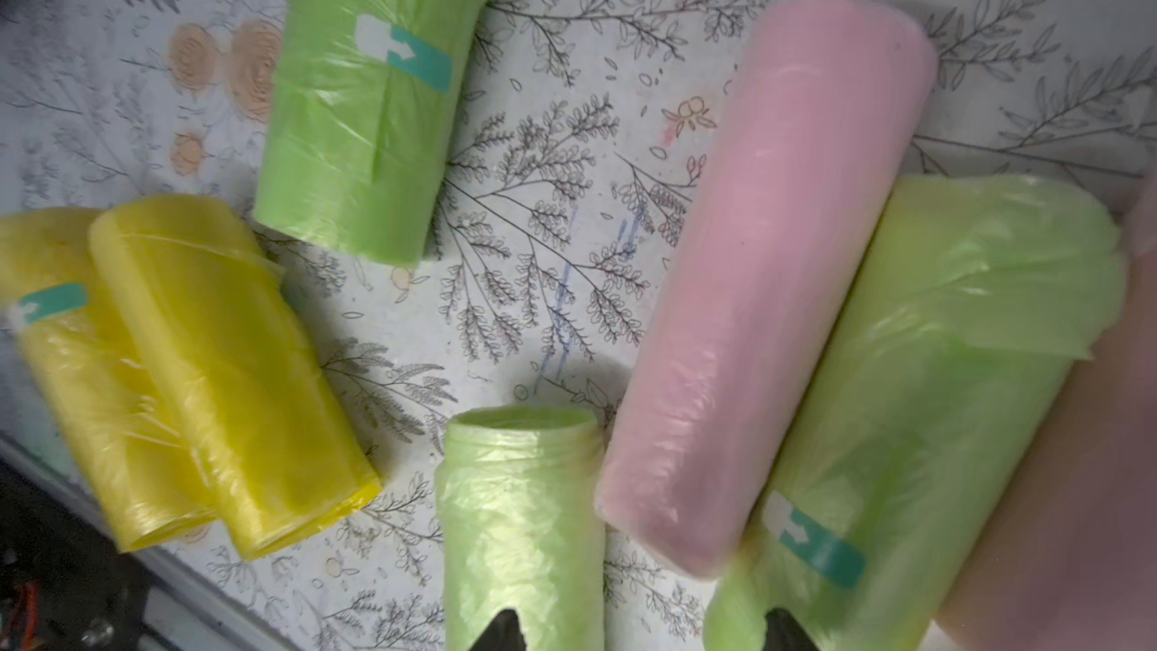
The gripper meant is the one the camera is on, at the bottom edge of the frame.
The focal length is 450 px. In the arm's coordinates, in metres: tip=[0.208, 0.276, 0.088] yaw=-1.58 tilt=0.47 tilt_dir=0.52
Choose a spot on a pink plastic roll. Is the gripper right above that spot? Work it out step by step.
Pink plastic roll: pixel (1145, 511)
Where the gripper would land: (671, 567)
Offset right in the image: about 0.107 m
Offset up in the image: about 0.023 m
Image right, in the arm's axes = (cos(yaw), sin(yaw)) = (cos(-1.58), sin(-1.58)) = (-0.009, -1.000)
Image up, in the arm's axes = (-sin(yaw), cos(yaw)) = (1.000, -0.009)
Move = offset right * image right + offset up * image up = 0.107 * (-0.009, -1.000) + 0.023 * (1.000, -0.009) = (0.022, -0.107) m
Goal = tip + move = (0.208, 0.276) + (0.022, -0.107) = (0.230, 0.169) m
Distance to move = sqrt(0.022^2 + (-0.107)^2) = 0.109 m
Lined up (within 0.02 m)? 0.109 >= 0.02, so no
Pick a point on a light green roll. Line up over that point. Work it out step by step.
Light green roll: pixel (380, 27)
Where the gripper would land: (671, 567)
Offset right in the image: about -0.090 m
Offset up in the image: about 0.144 m
Image right, in the arm's axes = (cos(yaw), sin(yaw)) = (cos(-1.58), sin(-1.58)) = (-0.009, -1.000)
Image up, in the arm's axes = (-sin(yaw), cos(yaw)) = (1.000, -0.009)
Move = offset right * image right + offset up * image up = -0.090 * (-0.009, -1.000) + 0.144 * (1.000, -0.009) = (0.145, 0.089) m
Goal = tip + move = (0.208, 0.276) + (0.145, 0.089) = (0.353, 0.365) m
Distance to move = sqrt(0.145^2 + 0.089^2) = 0.170 m
Already lined up (within 0.02 m)? 0.170 >= 0.02, so no
